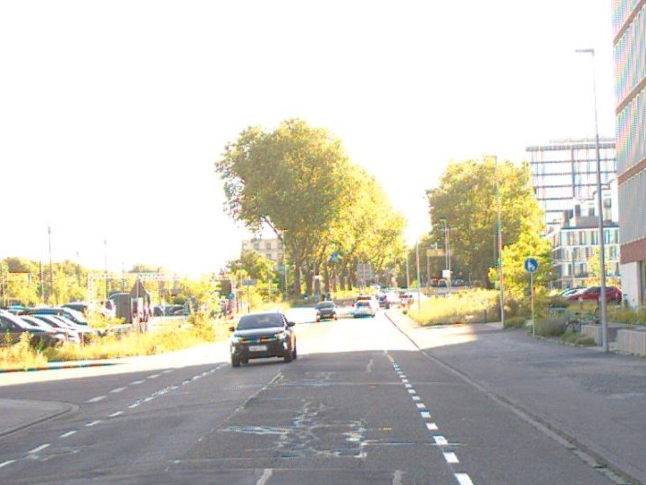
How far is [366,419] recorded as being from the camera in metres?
19.5

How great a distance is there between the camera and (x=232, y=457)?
1486 cm

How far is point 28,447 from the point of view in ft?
62.6

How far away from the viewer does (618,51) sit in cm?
7291

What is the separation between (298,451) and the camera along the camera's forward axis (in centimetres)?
1529

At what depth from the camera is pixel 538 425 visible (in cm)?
1811

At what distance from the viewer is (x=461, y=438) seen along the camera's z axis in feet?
53.9

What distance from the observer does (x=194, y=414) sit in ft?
72.1

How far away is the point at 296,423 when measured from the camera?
19.1 metres
